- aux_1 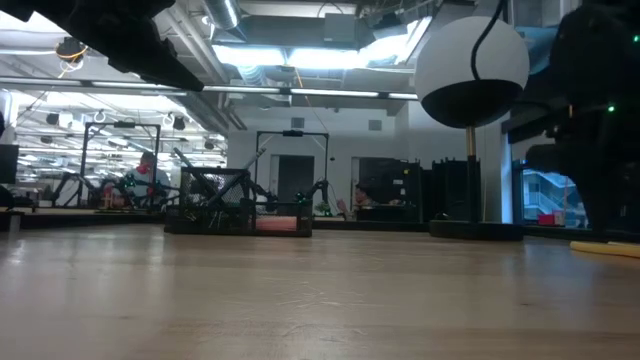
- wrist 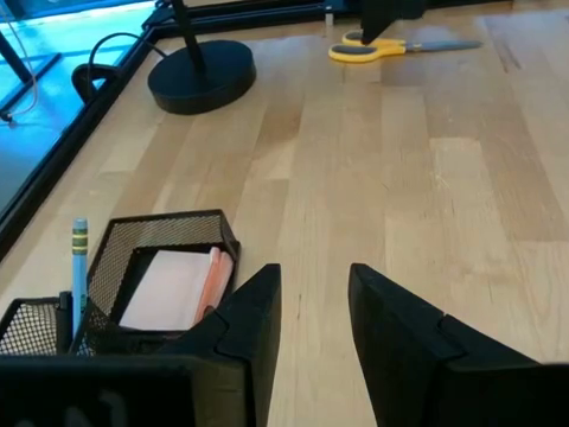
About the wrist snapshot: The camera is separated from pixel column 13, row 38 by 299 cm.
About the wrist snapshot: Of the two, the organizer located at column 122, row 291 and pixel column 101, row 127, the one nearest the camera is the organizer located at column 122, row 291.
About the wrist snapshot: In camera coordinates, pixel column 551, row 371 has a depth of 4 cm.
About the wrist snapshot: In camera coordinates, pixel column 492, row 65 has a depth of 47 cm.
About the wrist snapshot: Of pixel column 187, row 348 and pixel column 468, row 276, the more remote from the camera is pixel column 468, row 276.
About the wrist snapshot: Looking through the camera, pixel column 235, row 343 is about 6 cm away.
